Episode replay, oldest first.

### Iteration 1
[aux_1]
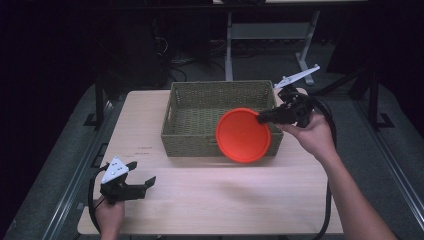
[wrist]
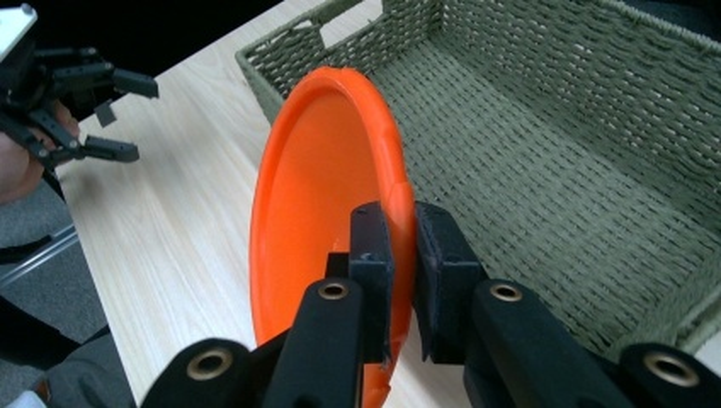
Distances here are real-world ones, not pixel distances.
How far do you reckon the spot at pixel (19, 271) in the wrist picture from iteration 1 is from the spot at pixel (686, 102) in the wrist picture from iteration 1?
1758 millimetres
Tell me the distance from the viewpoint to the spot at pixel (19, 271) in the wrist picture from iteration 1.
1264 millimetres

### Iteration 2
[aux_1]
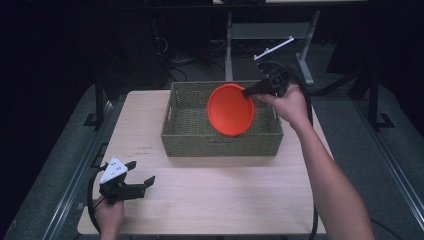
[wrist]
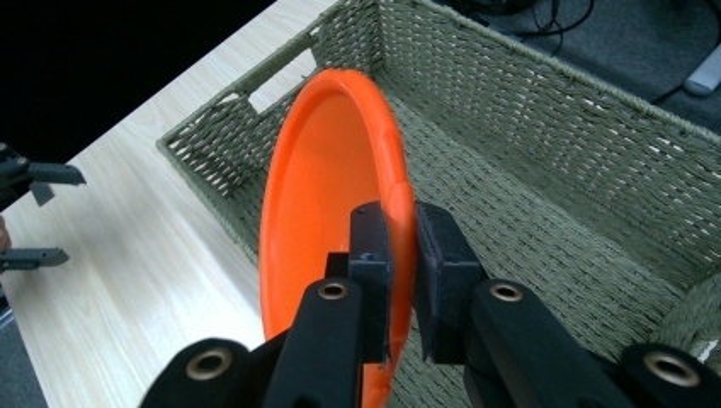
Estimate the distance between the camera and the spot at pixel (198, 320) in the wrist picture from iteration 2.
365 millimetres
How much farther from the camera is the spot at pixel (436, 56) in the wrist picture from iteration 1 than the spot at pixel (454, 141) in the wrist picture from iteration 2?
63 millimetres
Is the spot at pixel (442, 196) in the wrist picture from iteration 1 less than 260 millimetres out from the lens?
No
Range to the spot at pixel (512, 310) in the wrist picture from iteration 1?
63 millimetres
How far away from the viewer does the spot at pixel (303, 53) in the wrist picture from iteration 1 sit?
379 millimetres
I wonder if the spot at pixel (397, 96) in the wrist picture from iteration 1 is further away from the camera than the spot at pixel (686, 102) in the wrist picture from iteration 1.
Yes
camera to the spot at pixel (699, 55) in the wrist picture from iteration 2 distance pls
1113 millimetres
